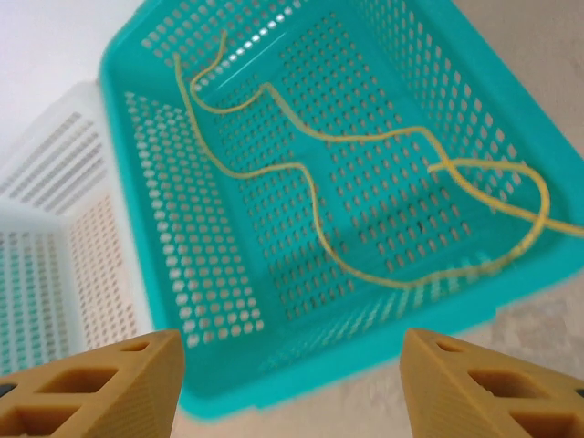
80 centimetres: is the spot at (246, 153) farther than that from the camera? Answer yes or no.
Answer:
No
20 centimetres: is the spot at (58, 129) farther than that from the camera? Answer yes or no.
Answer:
Yes
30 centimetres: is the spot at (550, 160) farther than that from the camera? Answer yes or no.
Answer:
No
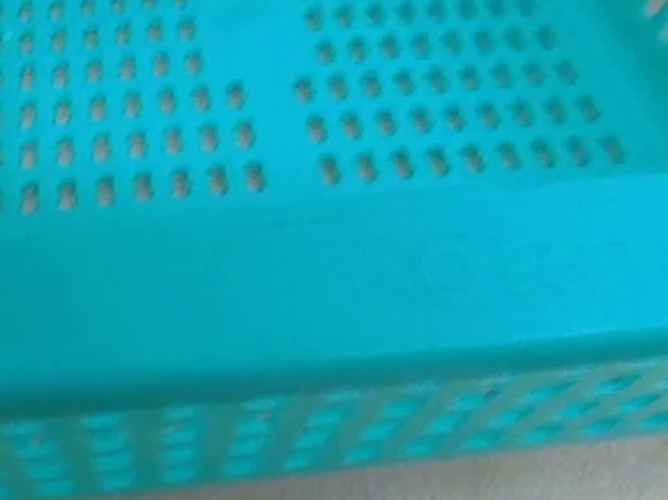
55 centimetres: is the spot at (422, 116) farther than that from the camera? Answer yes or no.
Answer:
No
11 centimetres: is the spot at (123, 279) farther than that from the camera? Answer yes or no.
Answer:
No
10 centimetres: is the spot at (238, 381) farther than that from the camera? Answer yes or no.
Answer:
No
